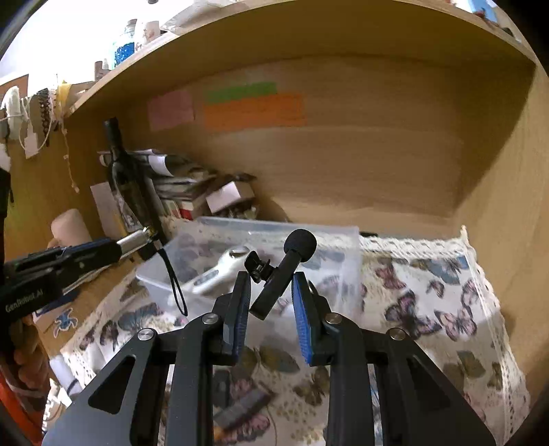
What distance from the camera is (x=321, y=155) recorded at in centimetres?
36.2

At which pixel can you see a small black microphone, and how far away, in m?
[285,271], 0.118 m

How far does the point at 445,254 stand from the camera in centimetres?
26.5

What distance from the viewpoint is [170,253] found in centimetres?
27.9

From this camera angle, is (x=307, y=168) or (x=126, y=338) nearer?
(x=126, y=338)

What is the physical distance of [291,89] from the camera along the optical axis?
31.3cm

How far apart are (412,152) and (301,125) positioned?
0.208m

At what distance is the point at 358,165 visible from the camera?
347mm

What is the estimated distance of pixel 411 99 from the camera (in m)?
0.247

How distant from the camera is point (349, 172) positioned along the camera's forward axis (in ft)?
1.177

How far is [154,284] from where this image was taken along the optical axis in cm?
21.0

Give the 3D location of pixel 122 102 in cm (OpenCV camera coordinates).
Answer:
(-35.2, -30.0, 35.0)

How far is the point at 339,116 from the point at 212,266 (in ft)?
1.102

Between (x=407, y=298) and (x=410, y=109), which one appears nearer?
(x=407, y=298)

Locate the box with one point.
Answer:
[343, 240]

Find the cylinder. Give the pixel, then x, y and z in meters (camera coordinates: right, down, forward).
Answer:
(132, 242), at (-0.113, 0.012, 0.149)

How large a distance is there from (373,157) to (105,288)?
0.557 m

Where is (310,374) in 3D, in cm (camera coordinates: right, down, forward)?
(4.2, 14.8, 17.4)

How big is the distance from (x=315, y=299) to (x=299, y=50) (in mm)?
331

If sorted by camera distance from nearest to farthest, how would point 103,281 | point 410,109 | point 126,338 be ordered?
point 126,338 → point 410,109 → point 103,281
